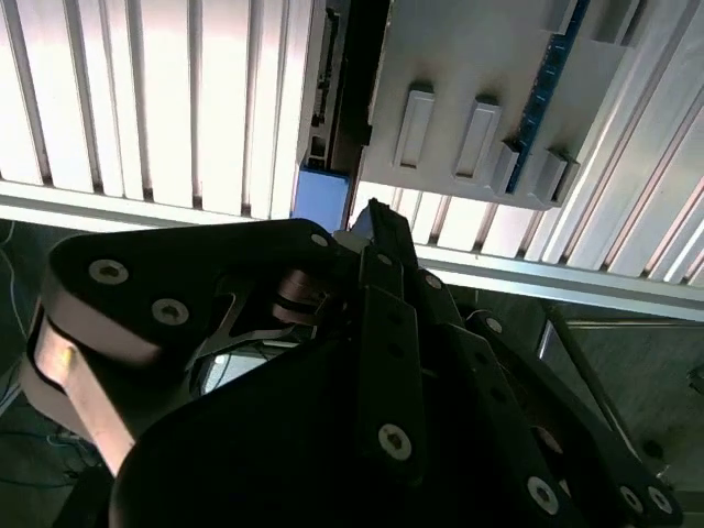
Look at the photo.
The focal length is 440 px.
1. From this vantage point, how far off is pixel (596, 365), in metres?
1.422 metres.
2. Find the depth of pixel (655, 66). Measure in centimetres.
29.5 centimetres.
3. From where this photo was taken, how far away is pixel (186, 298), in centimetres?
7.8 centimetres.
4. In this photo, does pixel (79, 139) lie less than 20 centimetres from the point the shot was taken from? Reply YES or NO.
NO.
